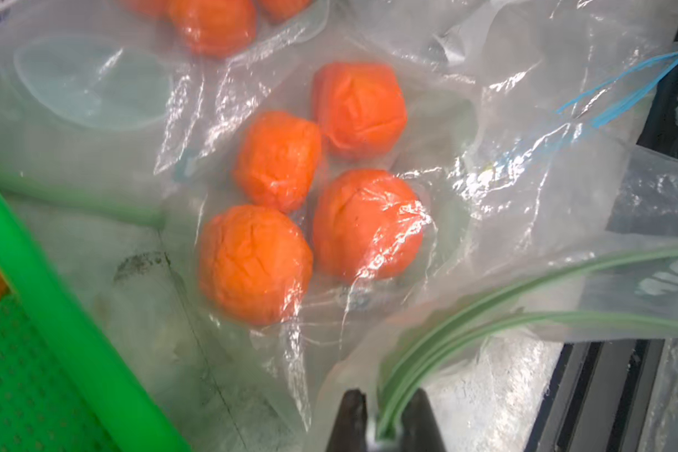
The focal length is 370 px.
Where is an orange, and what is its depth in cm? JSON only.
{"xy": [369, 221], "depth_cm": 23.8}
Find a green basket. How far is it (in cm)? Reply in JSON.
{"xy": [6, 417], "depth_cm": 21.4}
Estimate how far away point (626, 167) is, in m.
0.324
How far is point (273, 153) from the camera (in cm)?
24.8
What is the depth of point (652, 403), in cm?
25.0
